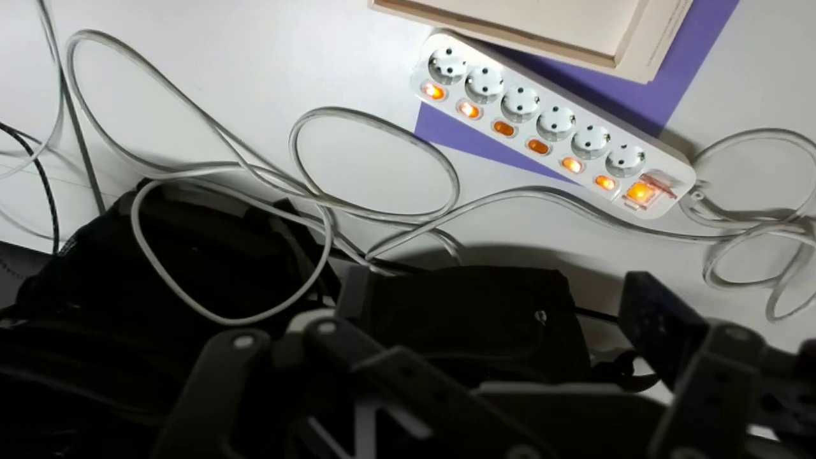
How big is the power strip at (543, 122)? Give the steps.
Real size ≈ 31.0 cm
Endpoints: (420, 55), (680, 197)
Size in the image = sqrt((680 - 420)^2 + (197 - 55)^2) = 296 px
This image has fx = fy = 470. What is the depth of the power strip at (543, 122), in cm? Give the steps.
Distance = focal length * real size / size in the image = 470 * 31.0 / 296 = 49.2 cm
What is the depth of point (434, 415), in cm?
8.0
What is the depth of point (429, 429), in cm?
7.8
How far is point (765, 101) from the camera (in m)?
0.468
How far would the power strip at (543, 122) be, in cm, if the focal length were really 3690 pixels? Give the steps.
Distance = focal length * real size / size in the image = 3690 * 31.0 / 296 = 386.5 cm
